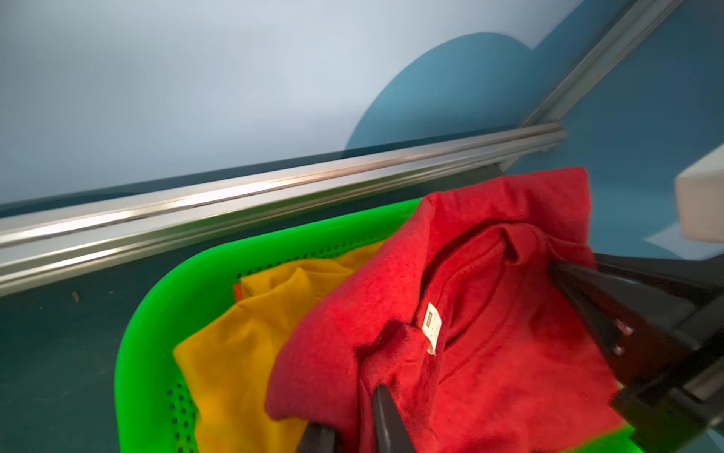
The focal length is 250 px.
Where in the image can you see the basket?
(157,313)

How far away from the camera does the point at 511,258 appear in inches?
7.33

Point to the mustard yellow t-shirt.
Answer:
(243, 353)

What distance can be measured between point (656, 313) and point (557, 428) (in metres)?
0.102

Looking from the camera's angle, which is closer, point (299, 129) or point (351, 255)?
point (351, 255)

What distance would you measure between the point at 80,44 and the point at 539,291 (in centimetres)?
33.1

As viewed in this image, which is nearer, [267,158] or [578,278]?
[578,278]

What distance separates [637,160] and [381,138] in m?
0.425

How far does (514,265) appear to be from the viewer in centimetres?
18.6

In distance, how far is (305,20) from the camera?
0.183 metres

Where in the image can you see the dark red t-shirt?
[490,353]

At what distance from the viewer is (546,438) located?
0.584ft

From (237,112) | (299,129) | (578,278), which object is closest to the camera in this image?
(578,278)

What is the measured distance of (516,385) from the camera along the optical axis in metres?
0.185

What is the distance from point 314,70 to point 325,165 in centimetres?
9.0

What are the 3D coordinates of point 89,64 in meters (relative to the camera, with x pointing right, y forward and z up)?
(-0.162, 0.152, 0.095)

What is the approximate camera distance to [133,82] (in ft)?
0.556

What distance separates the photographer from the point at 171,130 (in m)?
0.210

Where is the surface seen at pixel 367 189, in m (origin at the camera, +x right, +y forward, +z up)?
(0.010, 0.312, 0.050)

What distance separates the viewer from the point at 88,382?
0.189 metres
